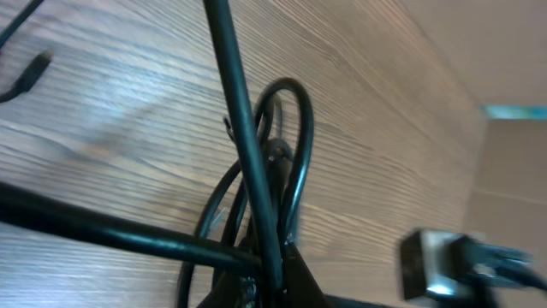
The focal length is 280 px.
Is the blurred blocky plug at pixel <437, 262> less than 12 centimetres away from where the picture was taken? no
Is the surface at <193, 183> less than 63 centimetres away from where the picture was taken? yes
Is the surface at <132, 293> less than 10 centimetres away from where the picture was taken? no
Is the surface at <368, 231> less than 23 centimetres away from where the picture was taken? no
